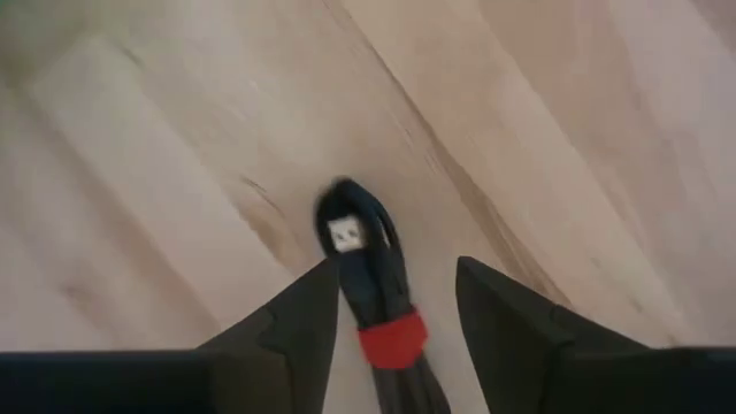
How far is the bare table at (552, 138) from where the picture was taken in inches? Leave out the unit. 6.5
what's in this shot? A bundled black cable with a red band around it lies on a light wooden surface, between two black gripper fingers.
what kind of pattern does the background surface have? wood grain in diagonal strips
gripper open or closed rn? open
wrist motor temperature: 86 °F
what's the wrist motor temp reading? 86 °F
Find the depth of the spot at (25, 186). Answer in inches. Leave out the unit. 6.6
